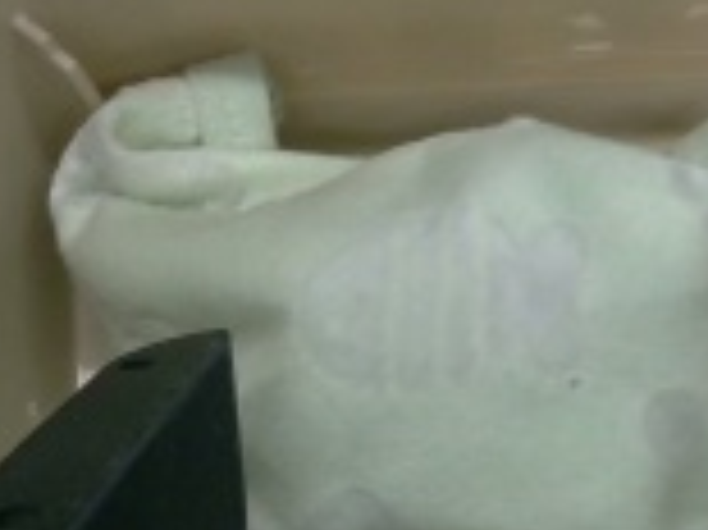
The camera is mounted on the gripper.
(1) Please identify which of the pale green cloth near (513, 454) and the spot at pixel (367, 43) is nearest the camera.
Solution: The pale green cloth near (513, 454).
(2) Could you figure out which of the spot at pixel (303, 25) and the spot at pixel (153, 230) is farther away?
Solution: The spot at pixel (303, 25).
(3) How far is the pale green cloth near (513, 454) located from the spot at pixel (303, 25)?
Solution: ~7.9 centimetres.
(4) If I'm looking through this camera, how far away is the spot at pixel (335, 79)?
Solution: ~17.1 centimetres.
